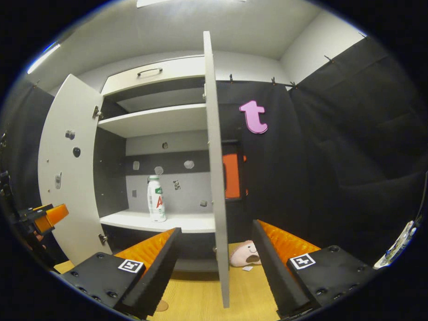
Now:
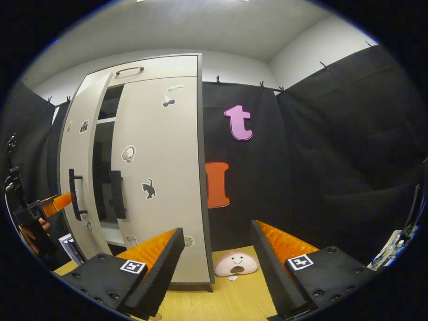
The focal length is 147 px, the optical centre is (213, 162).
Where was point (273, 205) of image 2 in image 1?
[290, 197]
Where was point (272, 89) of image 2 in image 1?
[284, 85]
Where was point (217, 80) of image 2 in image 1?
[230, 78]
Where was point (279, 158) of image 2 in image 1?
[294, 151]
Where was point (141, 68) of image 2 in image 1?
[160, 69]
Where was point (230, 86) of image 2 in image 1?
[243, 84]
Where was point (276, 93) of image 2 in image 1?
[288, 88]
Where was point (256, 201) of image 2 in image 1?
[274, 193]
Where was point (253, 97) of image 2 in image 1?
[266, 92]
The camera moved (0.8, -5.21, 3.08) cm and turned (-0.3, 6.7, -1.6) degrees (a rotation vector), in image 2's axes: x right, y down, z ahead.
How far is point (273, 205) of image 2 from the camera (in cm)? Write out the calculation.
In image 1: (290, 197)
Lens distortion: too large to triangulate
Estimated depth ≈ 94.7 cm
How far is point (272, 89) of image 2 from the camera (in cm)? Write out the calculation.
In image 1: (284, 85)
Lens distortion: too large to triangulate
Estimated depth ≈ 104.1 cm
